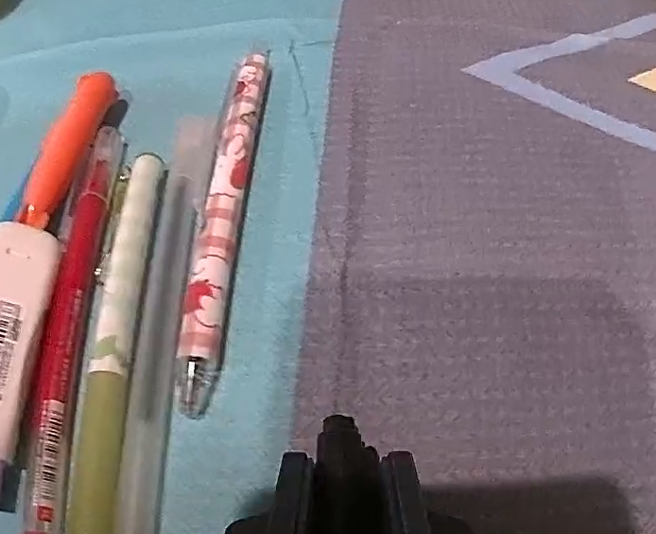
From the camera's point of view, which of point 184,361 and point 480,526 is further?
point 184,361

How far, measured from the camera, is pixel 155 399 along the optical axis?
13.5cm

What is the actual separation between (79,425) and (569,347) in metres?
0.123

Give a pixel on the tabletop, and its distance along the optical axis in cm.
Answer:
(539, 204), 16.4 cm

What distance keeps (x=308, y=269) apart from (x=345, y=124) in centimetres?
5.7

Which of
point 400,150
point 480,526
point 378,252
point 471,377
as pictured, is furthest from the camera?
point 400,150

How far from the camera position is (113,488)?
0.393ft

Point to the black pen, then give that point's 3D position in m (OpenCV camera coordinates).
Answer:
(345,459), at (0.003, 0.039, 0.115)

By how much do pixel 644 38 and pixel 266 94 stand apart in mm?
162

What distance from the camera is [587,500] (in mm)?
116

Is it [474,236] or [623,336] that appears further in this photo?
[474,236]

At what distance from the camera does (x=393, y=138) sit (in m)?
0.182

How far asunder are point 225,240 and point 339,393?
0.052m

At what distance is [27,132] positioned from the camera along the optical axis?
0.203 m

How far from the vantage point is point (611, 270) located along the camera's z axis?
0.492 feet

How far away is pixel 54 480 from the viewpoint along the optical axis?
12.3 cm

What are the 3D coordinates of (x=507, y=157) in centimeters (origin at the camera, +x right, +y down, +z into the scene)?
(5.6, -3.5, 17.5)

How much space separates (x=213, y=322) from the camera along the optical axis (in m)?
0.142

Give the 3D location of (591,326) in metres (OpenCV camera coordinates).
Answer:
(0.069, 0.015, 0.141)
